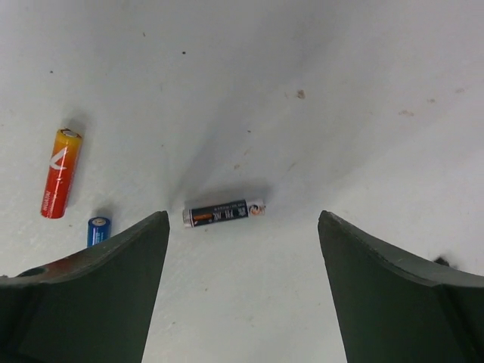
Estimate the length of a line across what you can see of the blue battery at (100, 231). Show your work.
Physical span ≈ 1.1 cm
Edge pixels: (87, 231), (110, 231)
Span in the image = 110 - 87 = 23 px
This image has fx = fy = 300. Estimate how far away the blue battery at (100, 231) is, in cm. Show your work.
Depth = focal length * physical span / span in the image = 300 * 1.1 / 23 = 14.3 cm
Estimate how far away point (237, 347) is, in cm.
21.0
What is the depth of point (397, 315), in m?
0.072
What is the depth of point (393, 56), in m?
0.140
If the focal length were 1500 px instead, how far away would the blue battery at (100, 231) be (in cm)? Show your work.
Depth = focal length * physical span / span in the image = 1500 * 1.1 / 23 = 71.7 cm
